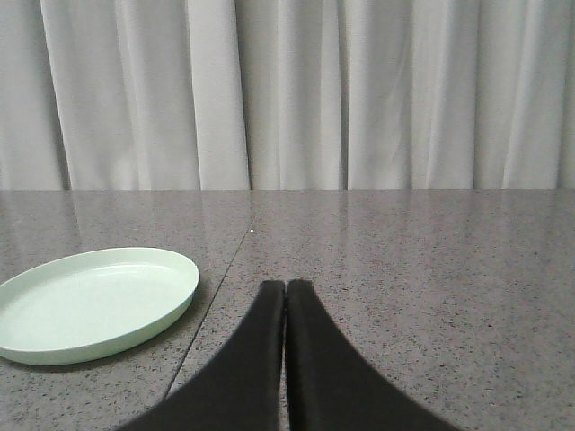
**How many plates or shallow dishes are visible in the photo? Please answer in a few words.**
One plate

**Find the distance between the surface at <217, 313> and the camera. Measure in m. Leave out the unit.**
0.380

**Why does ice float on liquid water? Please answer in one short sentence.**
Ice floats because it is less dense than liquid water.

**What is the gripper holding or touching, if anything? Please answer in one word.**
Nothing

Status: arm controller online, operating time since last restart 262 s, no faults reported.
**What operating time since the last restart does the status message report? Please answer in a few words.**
262 s

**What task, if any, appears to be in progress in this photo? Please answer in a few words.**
No clear task is evident.

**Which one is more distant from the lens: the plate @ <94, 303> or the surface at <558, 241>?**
surface at <558, 241>

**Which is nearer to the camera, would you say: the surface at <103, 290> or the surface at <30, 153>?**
surface at <103, 290>

